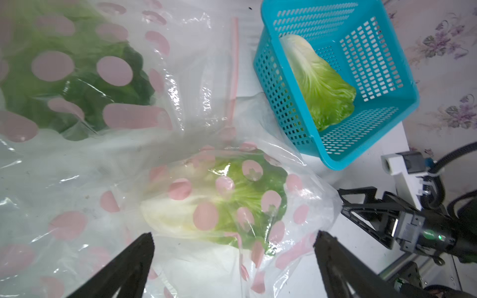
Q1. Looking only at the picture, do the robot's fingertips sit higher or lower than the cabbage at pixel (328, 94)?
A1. lower

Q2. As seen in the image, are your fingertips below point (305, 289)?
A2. no

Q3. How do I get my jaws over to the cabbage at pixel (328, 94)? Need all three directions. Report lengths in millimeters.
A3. right by 156mm, then up by 35mm, then forward by 223mm

